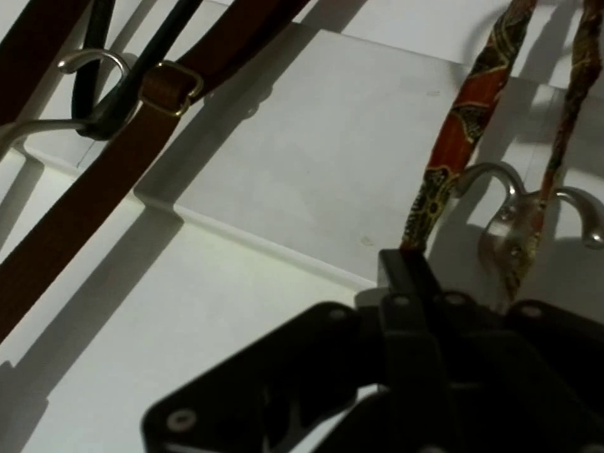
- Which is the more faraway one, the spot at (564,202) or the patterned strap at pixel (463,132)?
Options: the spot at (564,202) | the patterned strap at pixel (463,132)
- the spot at (564,202)
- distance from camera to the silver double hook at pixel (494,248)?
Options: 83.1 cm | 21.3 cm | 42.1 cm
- 21.3 cm
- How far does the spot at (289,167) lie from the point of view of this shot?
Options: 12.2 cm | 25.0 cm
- 25.0 cm
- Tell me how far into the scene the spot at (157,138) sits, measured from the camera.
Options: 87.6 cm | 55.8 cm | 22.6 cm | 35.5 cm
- 22.6 cm
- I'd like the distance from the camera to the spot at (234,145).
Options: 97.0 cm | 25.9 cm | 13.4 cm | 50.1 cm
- 25.9 cm
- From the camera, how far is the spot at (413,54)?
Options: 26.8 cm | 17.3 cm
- 26.8 cm
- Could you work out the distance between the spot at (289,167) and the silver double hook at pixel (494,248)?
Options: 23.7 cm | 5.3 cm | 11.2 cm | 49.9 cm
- 11.2 cm
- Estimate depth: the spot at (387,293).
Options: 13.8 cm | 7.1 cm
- 13.8 cm
